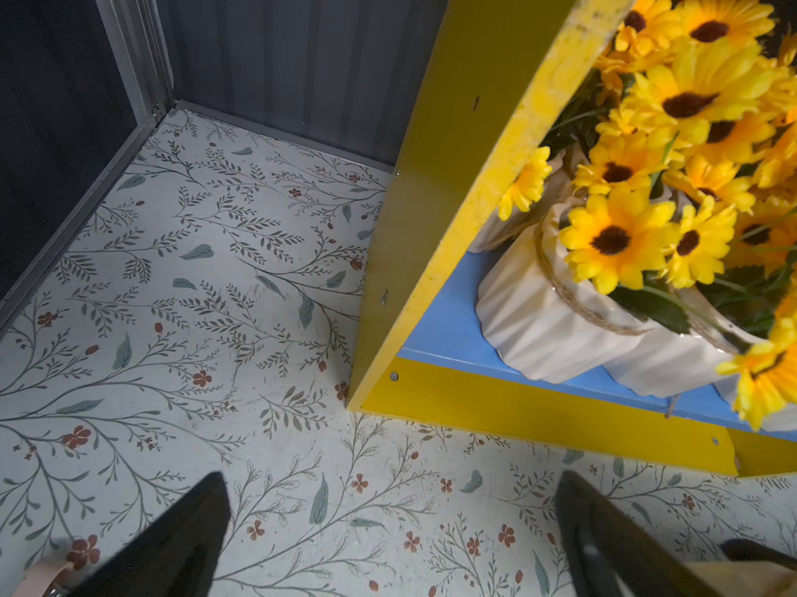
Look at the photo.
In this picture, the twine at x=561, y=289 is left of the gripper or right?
Right, no doubt.
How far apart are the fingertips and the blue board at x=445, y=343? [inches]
5.3 inches in a straight line.
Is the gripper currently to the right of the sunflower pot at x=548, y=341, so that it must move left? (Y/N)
N
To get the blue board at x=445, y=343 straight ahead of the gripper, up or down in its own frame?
To aim directly at the blue board at x=445, y=343, the end effector must shift, in its own frame, down.
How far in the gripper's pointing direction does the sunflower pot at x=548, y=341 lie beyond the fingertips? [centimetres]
Looks like 10.1 centimetres.
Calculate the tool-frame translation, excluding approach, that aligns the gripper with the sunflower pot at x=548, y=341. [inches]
It's 3.6 inches right and 0.8 inches down in the gripper's frame.
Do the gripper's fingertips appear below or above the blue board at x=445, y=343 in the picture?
The gripper's fingertips appear below the blue board at x=445, y=343 in the picture.
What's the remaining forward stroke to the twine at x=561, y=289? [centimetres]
Around 9.8 centimetres to go.
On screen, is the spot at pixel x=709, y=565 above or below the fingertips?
In the image, the spot at pixel x=709, y=565 is below the fingertips.
